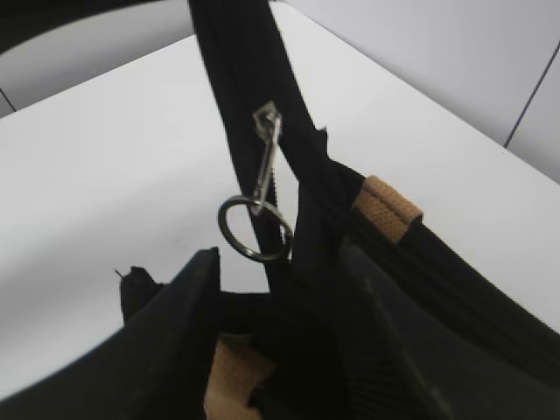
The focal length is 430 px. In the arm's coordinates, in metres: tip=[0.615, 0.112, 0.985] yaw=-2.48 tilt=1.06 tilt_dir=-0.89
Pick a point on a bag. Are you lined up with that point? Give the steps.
Bag: at (376, 324)
Going straight down, the gripper lands at: (286, 418)
Error right in the image ≈ 0.020 m
Error up in the image ≈ -0.023 m (as if seen from straight overhead; perspective puts the point's pixel above the landing spot)
Image right, in the arm's axes = (cos(yaw), sin(yaw)) = (cos(-2.48), sin(-2.48)) = (-0.789, -0.614)
Image up, in the arm's axes = (-sin(yaw), cos(yaw)) = (0.614, -0.789)
Move = error right · image right + error up · image up = 0.020 · (-0.789, -0.614) + (-0.023) · (0.614, -0.789) = (-0.030, 0.006) m
New position = tip + move = (0.615, 0.112) + (-0.030, 0.006) = (0.585, 0.118) m
Length of the move = √((-0.030)² + 0.006²) = 0.031 m
Lined up (within 0.02 m)? 0.031 ≥ 0.02, so no
